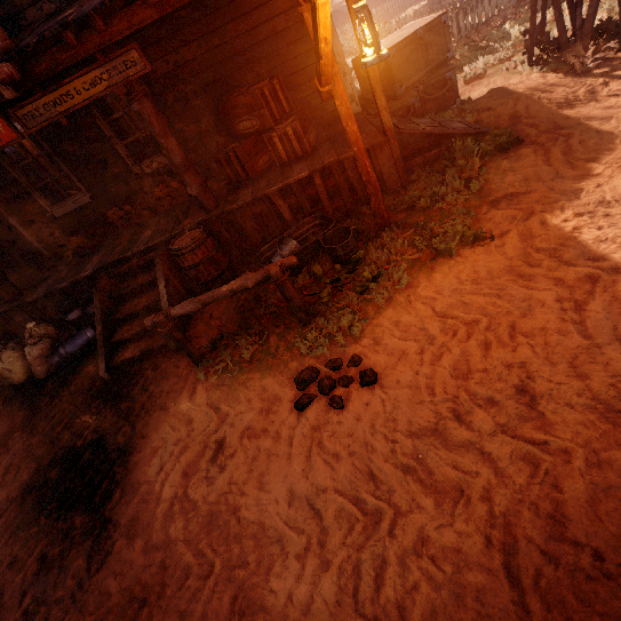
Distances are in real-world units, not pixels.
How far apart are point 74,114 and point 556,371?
27.0 feet

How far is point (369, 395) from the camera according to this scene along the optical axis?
352 cm

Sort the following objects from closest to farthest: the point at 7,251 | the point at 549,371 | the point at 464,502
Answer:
the point at 464,502 → the point at 549,371 → the point at 7,251

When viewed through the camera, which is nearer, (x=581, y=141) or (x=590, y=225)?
(x=590, y=225)

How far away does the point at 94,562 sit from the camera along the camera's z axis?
354 centimetres

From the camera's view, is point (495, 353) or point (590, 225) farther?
point (590, 225)

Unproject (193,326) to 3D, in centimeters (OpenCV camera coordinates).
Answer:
(-178, 23, 575)

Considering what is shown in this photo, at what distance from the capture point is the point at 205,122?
6.82m

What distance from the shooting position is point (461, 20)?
11.6m

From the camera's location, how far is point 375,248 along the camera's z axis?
205 inches

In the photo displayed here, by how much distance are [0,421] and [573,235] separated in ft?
27.7

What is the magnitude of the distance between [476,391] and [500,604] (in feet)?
4.62

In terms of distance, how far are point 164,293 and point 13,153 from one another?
4606mm

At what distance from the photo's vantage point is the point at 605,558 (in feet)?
6.84

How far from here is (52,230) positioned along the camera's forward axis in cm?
789

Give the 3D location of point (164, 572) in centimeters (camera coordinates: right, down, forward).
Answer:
(-119, 215, 320)

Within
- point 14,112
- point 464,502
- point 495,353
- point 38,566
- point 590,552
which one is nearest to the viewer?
point 590,552

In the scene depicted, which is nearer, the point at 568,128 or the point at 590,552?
the point at 590,552

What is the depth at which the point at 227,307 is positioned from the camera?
18.8 ft

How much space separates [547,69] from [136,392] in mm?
9654

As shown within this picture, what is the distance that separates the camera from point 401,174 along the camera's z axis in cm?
586

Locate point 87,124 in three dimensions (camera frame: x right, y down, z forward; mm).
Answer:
(-4015, -3388, 6686)

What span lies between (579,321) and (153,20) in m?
5.62
